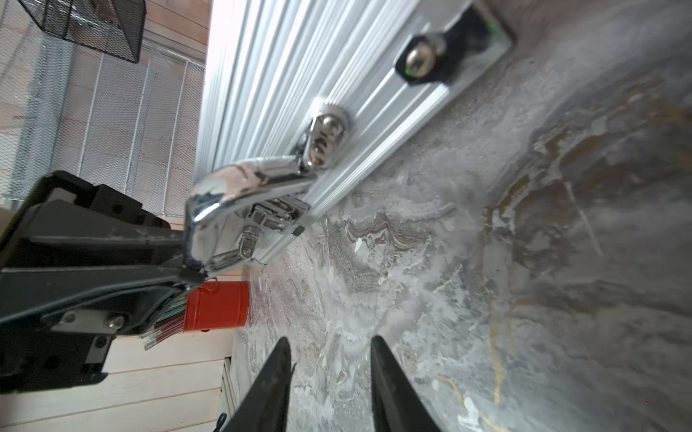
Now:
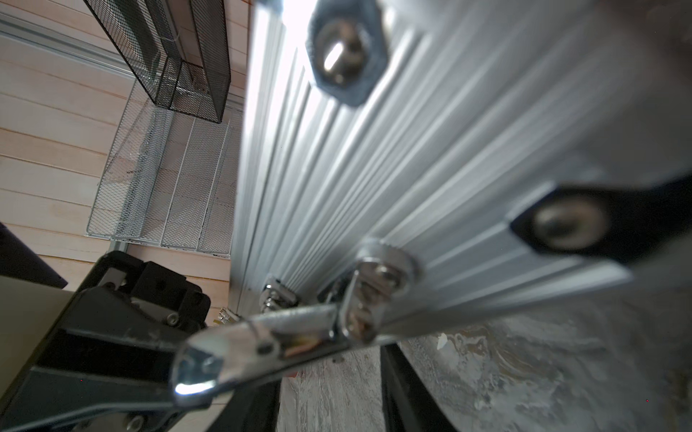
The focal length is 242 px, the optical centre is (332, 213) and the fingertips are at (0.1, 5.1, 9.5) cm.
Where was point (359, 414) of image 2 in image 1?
[297, 330]
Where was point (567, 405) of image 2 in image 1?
[432, 256]
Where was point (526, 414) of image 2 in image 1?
[408, 273]
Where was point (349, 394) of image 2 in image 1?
[289, 317]
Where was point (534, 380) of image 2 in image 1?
[414, 247]
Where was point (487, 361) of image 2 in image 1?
[387, 246]
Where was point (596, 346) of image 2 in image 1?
[450, 208]
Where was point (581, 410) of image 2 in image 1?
[439, 255]
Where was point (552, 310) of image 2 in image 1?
[427, 191]
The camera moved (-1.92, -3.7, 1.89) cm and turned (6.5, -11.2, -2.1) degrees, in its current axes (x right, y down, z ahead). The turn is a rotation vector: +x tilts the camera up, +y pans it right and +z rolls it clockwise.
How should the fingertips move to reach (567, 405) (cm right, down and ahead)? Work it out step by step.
Same point in image 1: (432, 256)
Lens distortion: small, but non-square pixels can throw off triangulation
Depth by eye ≈ 10.5 cm
Right of the camera ≈ 10.3 cm
Down from the camera ≈ 7.8 cm
From the fingertips = (right, down, depth) - fingertips = (10.3, 7.8, 10.5) - (0.1, 5.1, 9.5) = (10.2, 2.7, 1.0) cm
Between the fingers? no
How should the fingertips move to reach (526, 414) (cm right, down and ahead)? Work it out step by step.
Same point in image 1: (408, 273)
Lens distortion: small
Without the rotation = (408, 273) rotated by (-6.5, 11.2, 2.1) degrees = (465, 314)
Parallax in y = 314 - 414 = -100 px
Pixels from centre = 314 - 213 = 101 px
Depth = (focal length × move down - pixels from centre × move ahead) / parallax = (242 × (-3.7) - 101 × 1.89) / (-100) = (-895.4 - 190.89) / (-100) = -1086.29 / (-100) = 10.9 cm
Right of the camera ≈ 8.8 cm
Down from the camera ≈ 8.5 cm
From the fingertips = (right, down, depth) - fingertips = (8.8, 8.5, 10.9) - (0.1, 5.1, 9.5) = (8.7, 3.4, 1.4) cm
Between the fingers? no
